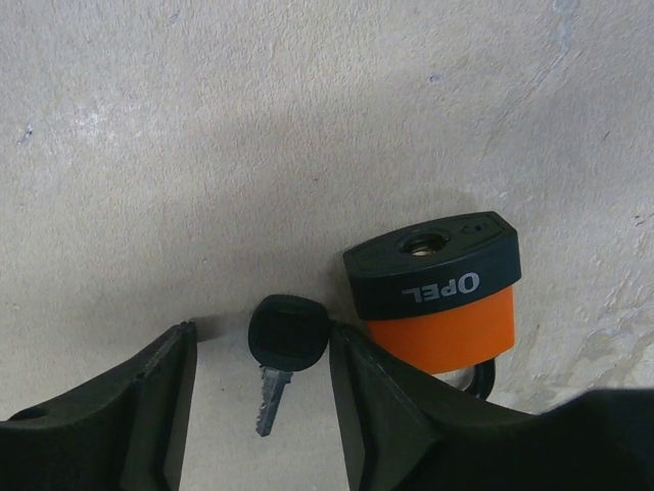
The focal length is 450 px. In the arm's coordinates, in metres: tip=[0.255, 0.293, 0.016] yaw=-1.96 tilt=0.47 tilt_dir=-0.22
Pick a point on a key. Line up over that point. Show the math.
Key: pixel (289, 322)
Spot straight below the gripper: (264, 330)
Error right in the image ~ 0.008 m
Error up in the image ~ 0.003 m
Image right, in the arm's axes = (cos(yaw), sin(yaw)) = (cos(-1.96), sin(-1.96)) = (-0.379, -0.925)
Image up, in the arm's axes = (-sin(yaw), cos(yaw)) = (0.925, -0.379)
Move = error right * image right + error up * image up = 0.008 * (-0.379, -0.925) + 0.003 * (0.925, -0.379) = (0.000, -0.009) m
New position = tip + move = (0.255, 0.293) + (0.000, -0.009) = (0.255, 0.284) m
Length of the move = sqrt(0.000**2 + (-0.009)**2) = 0.009 m
Lined up before moving (within 0.02 m)? 0.009 < 0.02, so yes
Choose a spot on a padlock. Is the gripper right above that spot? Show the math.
Padlock: pixel (434, 273)
Spot straight below the gripper: (264, 330)
Error right in the image ~ 0.047 m
Error up in the image ~ 0.030 m
Image right, in the arm's axes = (cos(yaw), sin(yaw)) = (cos(-1.96), sin(-1.96)) = (-0.379, -0.925)
Image up, in the arm's axes = (-sin(yaw), cos(yaw)) = (0.925, -0.379)
Move = error right * image right + error up * image up = 0.047 * (-0.379, -0.925) + 0.030 * (0.925, -0.379) = (0.010, -0.055) m
New position = tip + move = (0.255, 0.293) + (0.010, -0.055) = (0.265, 0.238) m
Length of the move = sqrt(0.010**2 + (-0.055)**2) = 0.056 m
Lined up (within 0.02 m)? 0.056 >= 0.02, so no
